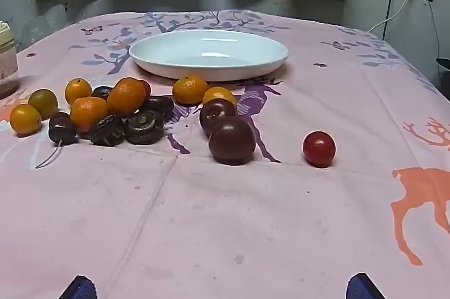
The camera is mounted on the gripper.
hey, quick one: if someone slid the round white ceramic plate @ <216, 55> over to the red tomato @ <317, 146>, would it be getting closer to the camera or farther from it?
Answer:
closer
The round white ceramic plate @ <216, 55> is fixed in place; which horizontal direction should the red tomato @ <317, 146> be shifted to reach it?
Answer:
left
Does the red tomato @ <317, 146> span less than 1 centimetre in width? (yes/no)
Answer:
no
The red tomato @ <317, 146> stays where it is. Does the round white ceramic plate @ <216, 55> need to move up or down in the image to get there?
Answer:
down
